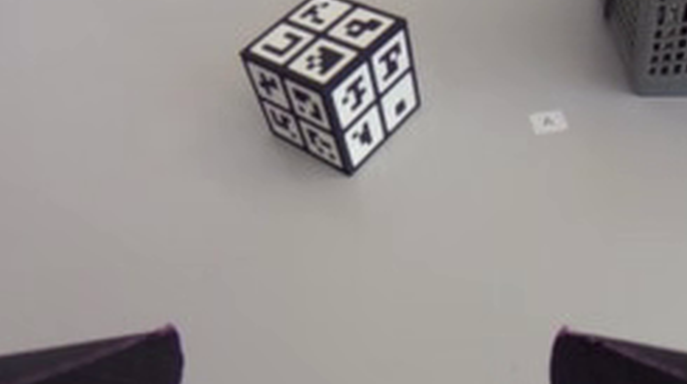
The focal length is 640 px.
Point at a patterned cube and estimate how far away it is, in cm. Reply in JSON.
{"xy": [332, 71], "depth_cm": 28.5}
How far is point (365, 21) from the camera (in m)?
0.31
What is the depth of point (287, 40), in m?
0.31
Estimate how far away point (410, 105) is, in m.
0.34
